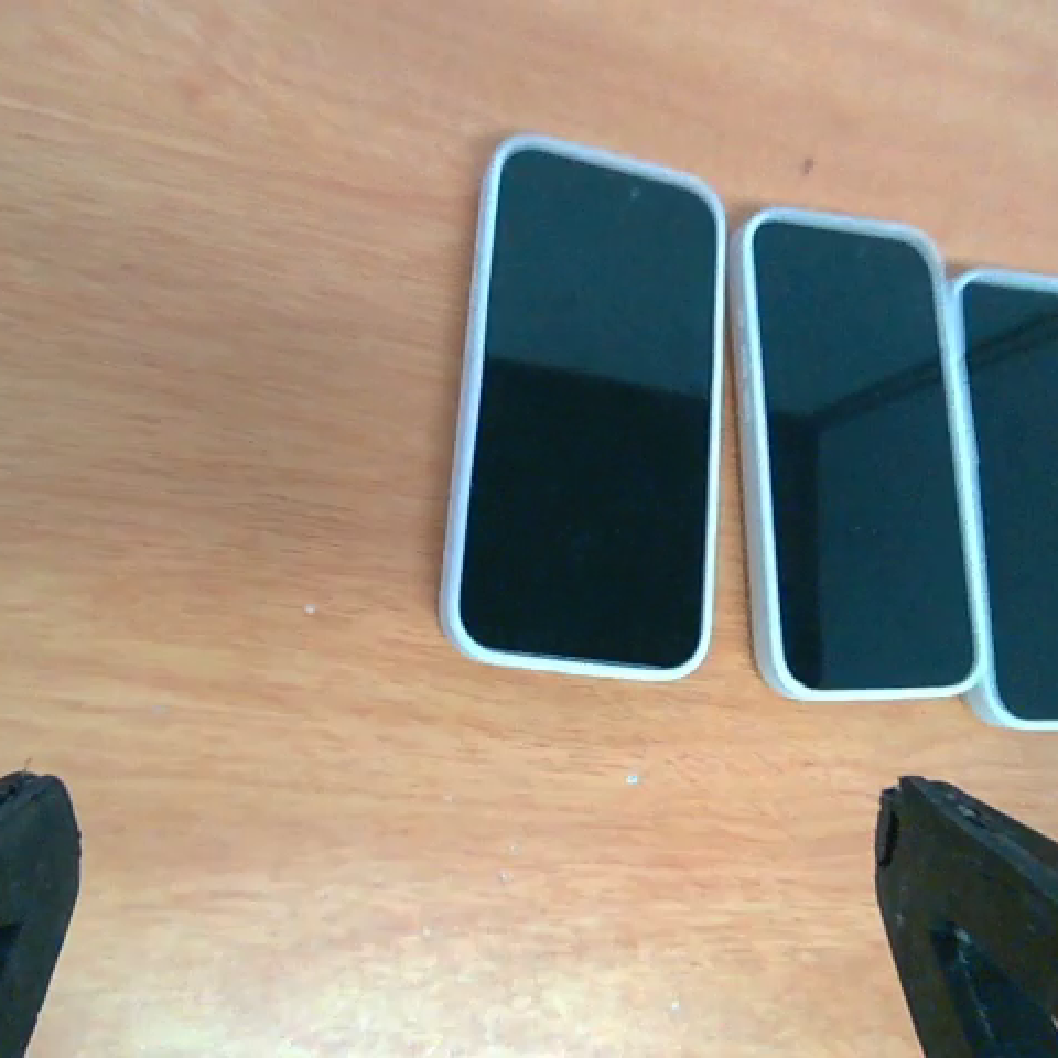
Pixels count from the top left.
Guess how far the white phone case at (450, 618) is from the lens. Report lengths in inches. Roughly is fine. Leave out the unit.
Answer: 9
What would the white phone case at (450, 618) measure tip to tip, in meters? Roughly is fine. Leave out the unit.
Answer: 0.15
